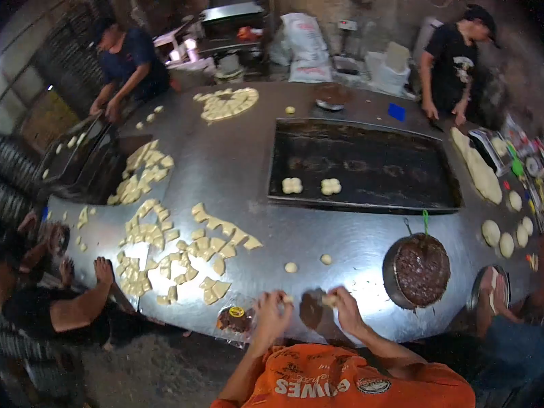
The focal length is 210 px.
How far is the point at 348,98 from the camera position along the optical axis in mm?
901

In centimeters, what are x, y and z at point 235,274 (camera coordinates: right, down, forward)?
(-11.1, 21.8, 61.3)

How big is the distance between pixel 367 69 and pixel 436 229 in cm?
256.6

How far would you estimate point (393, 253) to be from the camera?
0.57m

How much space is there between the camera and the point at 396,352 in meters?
0.32

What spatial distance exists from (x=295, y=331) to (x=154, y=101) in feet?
4.69

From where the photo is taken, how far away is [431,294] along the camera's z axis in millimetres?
491

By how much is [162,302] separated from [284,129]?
78.0cm

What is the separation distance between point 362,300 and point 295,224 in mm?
330

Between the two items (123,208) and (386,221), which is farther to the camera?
(123,208)

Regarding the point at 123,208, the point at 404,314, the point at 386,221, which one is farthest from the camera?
the point at 123,208

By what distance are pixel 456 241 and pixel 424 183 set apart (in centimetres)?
28.1

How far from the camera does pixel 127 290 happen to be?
0.58 m

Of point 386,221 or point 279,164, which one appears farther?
point 279,164

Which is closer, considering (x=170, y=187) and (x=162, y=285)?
(x=162, y=285)

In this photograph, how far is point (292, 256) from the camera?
62.4 centimetres

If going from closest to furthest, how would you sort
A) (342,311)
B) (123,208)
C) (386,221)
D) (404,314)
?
(342,311)
(404,314)
(386,221)
(123,208)

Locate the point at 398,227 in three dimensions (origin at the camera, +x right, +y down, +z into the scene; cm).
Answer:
(44.2, 7.9, 63.4)

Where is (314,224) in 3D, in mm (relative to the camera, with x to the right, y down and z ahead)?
(138, 68, 672)

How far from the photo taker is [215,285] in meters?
0.59

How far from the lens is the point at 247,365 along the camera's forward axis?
0.37 meters

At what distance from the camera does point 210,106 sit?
3.143ft

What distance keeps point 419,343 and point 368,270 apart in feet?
1.25
